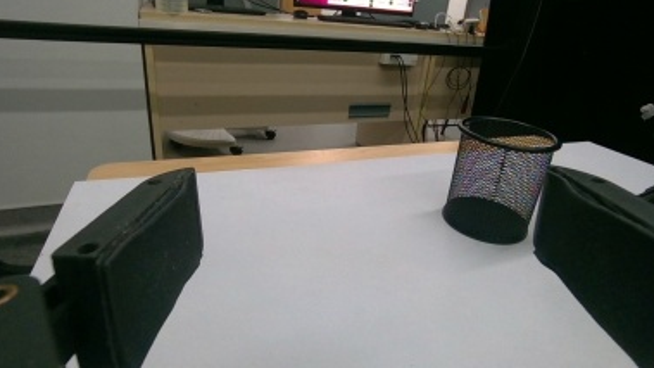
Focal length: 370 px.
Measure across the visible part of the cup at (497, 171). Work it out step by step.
Actual size ≈ 12.3 cm
Opposite edges: (476, 237), (514, 122)
Size in the image = √((514 - 476)² + (237 - 122)²) = 121 px
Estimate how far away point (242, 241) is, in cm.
31.5
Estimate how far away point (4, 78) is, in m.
1.13
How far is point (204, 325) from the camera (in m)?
0.23
